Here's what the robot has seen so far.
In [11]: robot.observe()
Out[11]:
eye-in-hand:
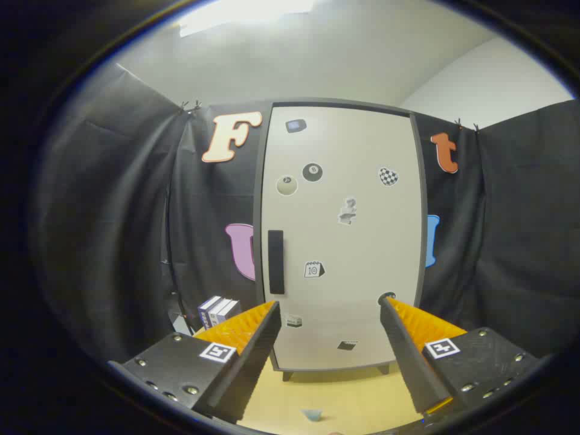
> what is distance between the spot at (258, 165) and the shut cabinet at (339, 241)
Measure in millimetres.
The actual distance between the spot at (258, 165) and the shut cabinet at (339, 241) is close to 257 millimetres.
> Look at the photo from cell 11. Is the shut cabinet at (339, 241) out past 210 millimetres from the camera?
yes
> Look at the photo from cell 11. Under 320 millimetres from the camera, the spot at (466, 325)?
no
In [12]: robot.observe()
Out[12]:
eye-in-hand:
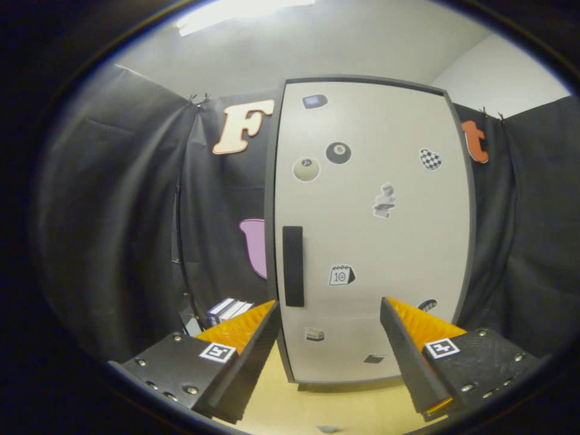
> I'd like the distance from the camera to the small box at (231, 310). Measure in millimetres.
The small box at (231, 310) sits 593 millimetres from the camera.
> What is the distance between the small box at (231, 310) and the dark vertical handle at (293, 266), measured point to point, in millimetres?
The Euclidean distance from the small box at (231, 310) to the dark vertical handle at (293, 266) measures 455 millimetres.
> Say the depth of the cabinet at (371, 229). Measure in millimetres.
The cabinet at (371, 229) has a depth from the camera of 295 millimetres.
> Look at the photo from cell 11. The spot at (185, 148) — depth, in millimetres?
Judging by eye, the spot at (185, 148) is 941 millimetres from the camera.
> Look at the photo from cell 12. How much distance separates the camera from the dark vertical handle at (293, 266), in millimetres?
The depth of the dark vertical handle at (293, 266) is 304 millimetres.
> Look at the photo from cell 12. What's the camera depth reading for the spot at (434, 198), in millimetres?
The z-distance from the camera to the spot at (434, 198) is 273 millimetres.
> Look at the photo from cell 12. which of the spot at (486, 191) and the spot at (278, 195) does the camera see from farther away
In terms of distance to the camera, between the spot at (486, 191) and the spot at (278, 195) the larger belongs to the spot at (486, 191).
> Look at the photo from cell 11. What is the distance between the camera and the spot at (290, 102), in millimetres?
The z-distance from the camera to the spot at (290, 102) is 429 millimetres.
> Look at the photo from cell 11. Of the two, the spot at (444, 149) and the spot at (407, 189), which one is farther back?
Comparing the spot at (407, 189) and the spot at (444, 149), the more distant object is the spot at (444, 149).
